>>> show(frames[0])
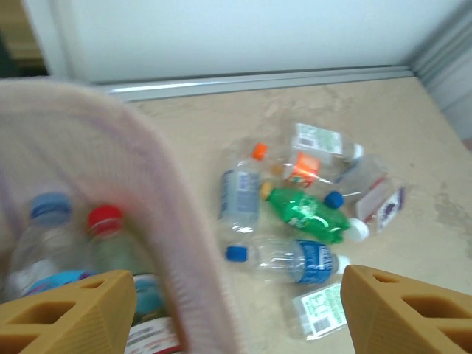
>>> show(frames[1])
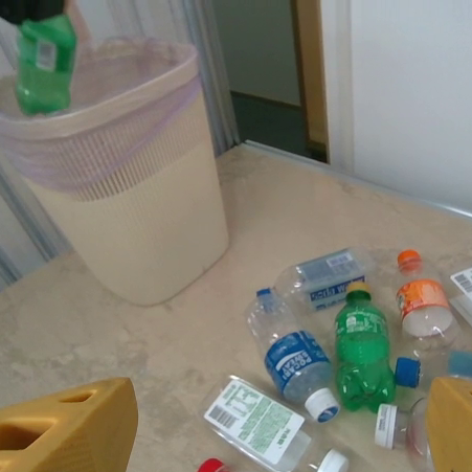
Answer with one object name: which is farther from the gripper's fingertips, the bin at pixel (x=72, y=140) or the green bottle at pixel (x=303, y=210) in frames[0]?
The green bottle

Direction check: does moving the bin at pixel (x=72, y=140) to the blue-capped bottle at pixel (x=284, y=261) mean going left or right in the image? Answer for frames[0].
Right

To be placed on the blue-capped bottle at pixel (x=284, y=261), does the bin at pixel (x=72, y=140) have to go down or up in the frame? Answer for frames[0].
Down

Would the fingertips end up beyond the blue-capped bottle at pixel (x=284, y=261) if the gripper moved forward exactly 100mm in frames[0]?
No

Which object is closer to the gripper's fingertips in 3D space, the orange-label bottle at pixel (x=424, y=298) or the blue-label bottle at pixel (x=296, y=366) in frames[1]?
The blue-label bottle

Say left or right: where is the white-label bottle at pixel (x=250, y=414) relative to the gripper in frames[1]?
Left

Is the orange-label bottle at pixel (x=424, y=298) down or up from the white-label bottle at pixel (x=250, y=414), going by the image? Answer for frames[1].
Up

